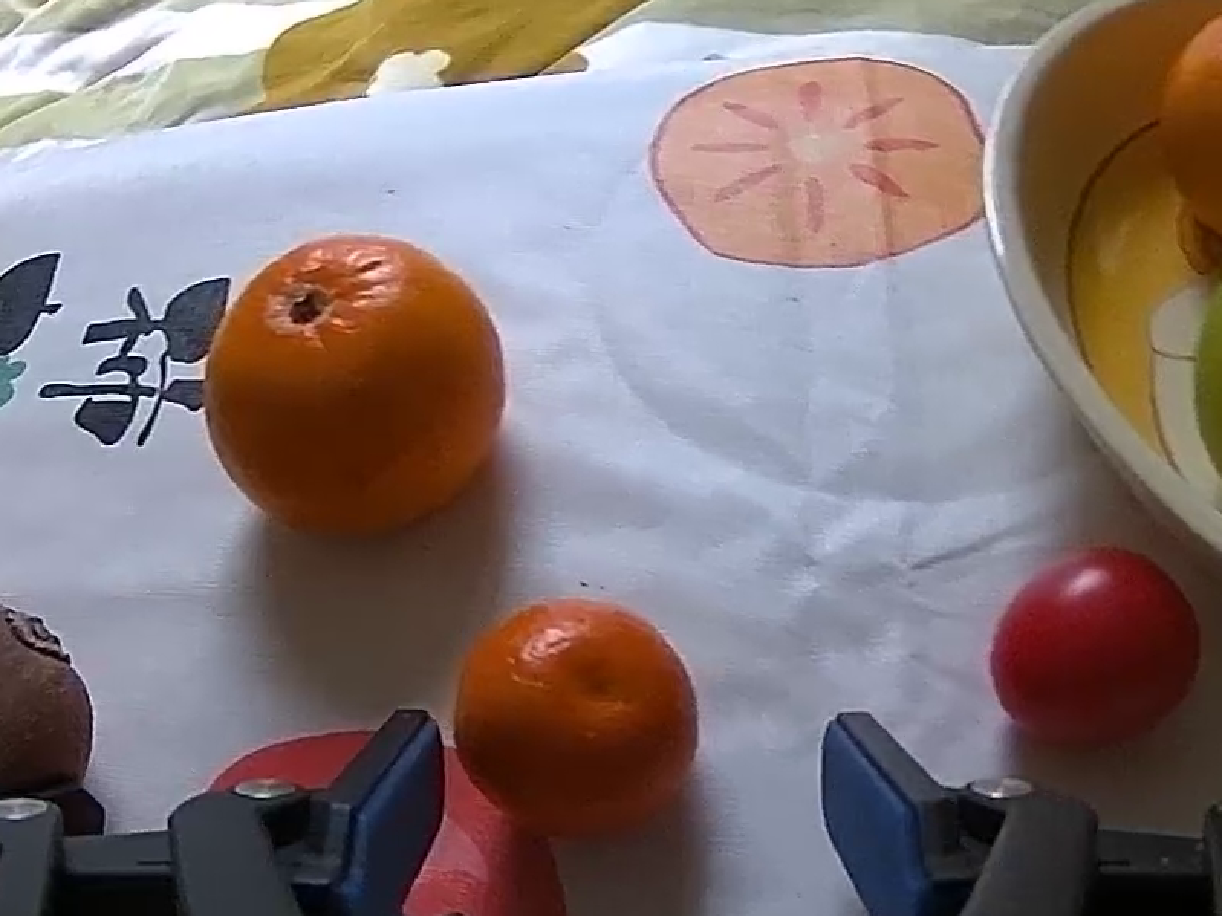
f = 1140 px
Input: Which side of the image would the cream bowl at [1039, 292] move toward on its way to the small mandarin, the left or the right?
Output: left
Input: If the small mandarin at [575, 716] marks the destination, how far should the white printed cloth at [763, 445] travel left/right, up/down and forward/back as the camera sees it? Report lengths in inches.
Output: left by 1.3 inches / down by 1.6 inches / back by 2.2 inches
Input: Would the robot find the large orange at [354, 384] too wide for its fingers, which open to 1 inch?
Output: yep
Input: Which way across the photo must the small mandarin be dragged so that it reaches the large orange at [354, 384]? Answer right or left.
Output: left
